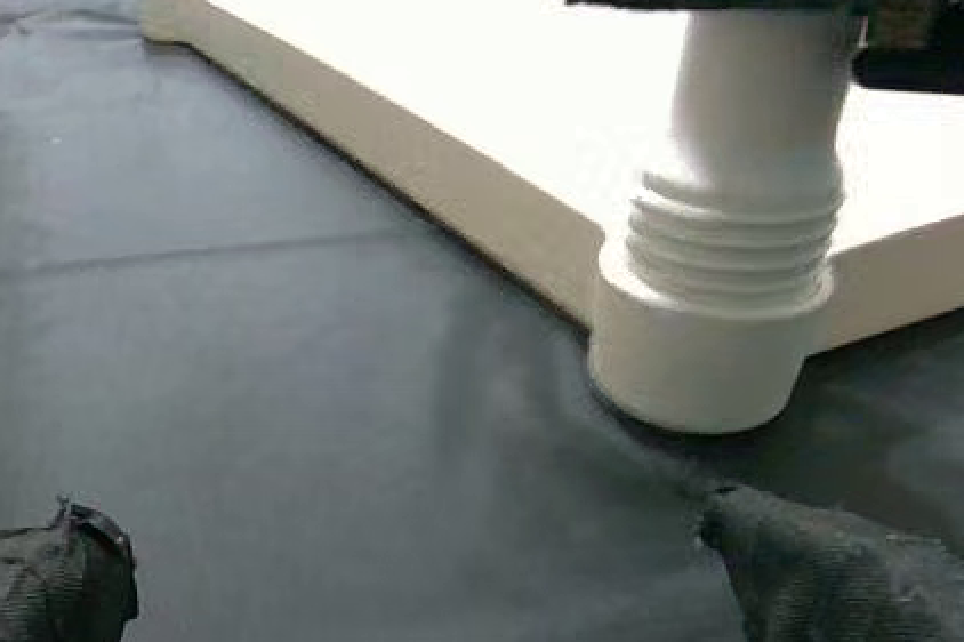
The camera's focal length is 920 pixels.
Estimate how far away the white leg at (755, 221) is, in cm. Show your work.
Actual span: about 4.3 cm
Edges: (635, 207), (830, 231)
Span in the image = sqrt((830 - 635)^2 + (231 - 207)^2) = 196 px
Distance = focal length * actual span / span in the image = 920 * 4.3 / 196 = 20.2 cm
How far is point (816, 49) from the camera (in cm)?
17.8
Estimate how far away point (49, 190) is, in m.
0.38
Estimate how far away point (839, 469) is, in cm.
22.4
